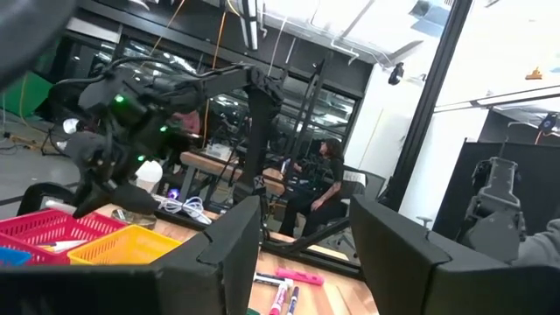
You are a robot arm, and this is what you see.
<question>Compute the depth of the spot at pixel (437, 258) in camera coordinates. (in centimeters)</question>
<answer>6 cm from the camera.</answer>
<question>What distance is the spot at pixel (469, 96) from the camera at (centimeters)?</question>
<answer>I'd estimate 382 cm.</answer>
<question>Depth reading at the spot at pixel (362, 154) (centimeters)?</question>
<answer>Approximately 414 cm.</answer>
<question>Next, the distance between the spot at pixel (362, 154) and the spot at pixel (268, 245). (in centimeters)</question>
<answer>roughly 361 cm</answer>
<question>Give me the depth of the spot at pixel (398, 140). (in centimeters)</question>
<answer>Maybe 401 cm.</answer>
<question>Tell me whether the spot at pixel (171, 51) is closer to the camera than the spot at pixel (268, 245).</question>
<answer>No</answer>
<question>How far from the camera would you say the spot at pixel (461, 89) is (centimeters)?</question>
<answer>382 cm.</answer>
